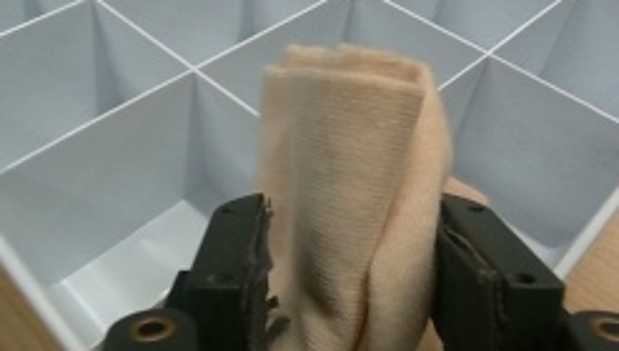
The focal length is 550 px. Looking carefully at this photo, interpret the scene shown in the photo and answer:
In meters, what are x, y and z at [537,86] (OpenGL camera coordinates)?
(0.076, 0.029, -0.184)

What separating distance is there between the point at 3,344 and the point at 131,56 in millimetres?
110

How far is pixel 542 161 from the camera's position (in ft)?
0.646

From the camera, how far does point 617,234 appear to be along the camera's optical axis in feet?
0.692

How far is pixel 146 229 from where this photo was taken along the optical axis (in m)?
0.200

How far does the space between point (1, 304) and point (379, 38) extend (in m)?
0.170

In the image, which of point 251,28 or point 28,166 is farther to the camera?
point 251,28

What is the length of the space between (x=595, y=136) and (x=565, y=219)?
37 millimetres

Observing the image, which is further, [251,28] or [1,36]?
[251,28]

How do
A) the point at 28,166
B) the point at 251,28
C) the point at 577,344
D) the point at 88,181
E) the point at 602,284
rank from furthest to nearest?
the point at 251,28, the point at 602,284, the point at 88,181, the point at 28,166, the point at 577,344

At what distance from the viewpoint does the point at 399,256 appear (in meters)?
0.083

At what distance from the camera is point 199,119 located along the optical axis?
190 millimetres

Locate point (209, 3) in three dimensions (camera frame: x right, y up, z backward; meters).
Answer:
(-0.046, 0.077, -0.251)

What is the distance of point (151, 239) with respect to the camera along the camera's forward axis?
19.8 cm

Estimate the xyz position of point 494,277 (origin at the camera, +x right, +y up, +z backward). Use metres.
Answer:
(0.024, -0.013, -0.072)

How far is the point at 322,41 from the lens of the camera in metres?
0.220

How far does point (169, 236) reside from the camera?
0.651 ft

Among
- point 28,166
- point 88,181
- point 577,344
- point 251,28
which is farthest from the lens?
point 251,28

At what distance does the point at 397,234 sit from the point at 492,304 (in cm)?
1.9

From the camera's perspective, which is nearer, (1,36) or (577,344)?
(577,344)

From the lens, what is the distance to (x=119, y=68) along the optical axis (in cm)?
21.8

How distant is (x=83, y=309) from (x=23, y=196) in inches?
1.84
